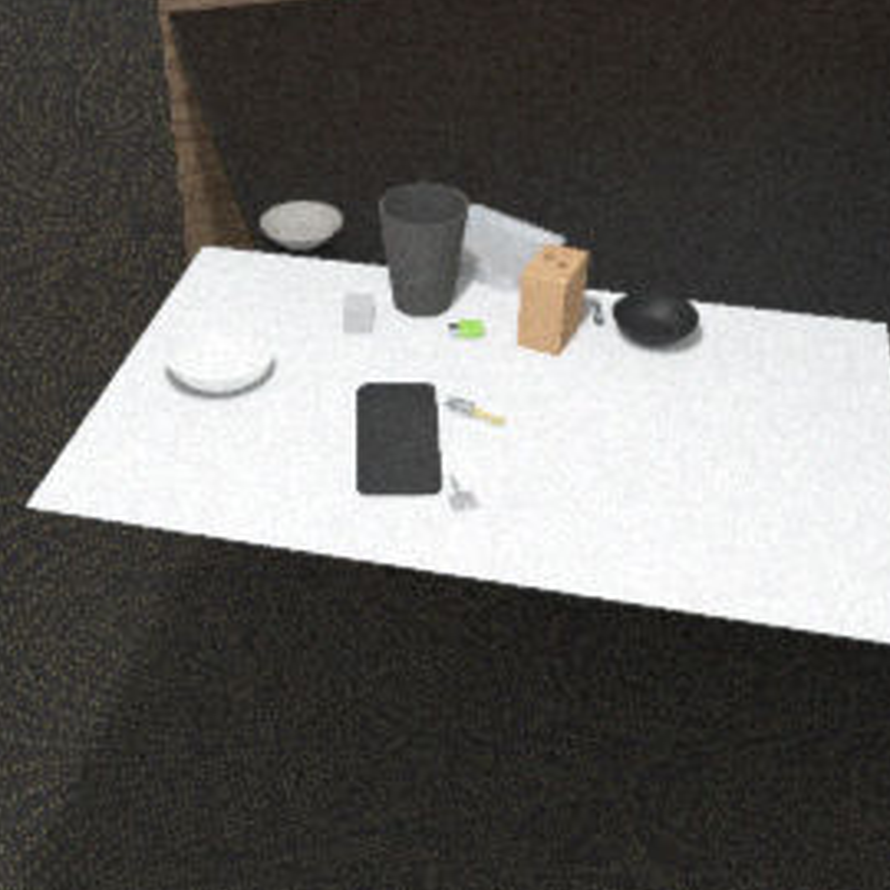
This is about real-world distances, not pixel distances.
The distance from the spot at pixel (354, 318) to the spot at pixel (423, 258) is 3.3 in.
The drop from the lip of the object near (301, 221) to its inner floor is 0.7 in.
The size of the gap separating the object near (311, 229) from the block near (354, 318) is 4.5 in.
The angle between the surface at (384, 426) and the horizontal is 0°.
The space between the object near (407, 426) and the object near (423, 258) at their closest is 4.3 in.
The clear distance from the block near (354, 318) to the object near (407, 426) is 3.3 in.
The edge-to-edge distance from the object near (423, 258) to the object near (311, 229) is 3.9 in.
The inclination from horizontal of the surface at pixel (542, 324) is 89°.
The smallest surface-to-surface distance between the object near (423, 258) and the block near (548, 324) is 2.8 in.
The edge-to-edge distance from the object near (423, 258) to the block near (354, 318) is 0.9 in.
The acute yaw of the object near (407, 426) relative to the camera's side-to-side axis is 87°.
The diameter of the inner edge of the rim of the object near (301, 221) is 3.1 in.
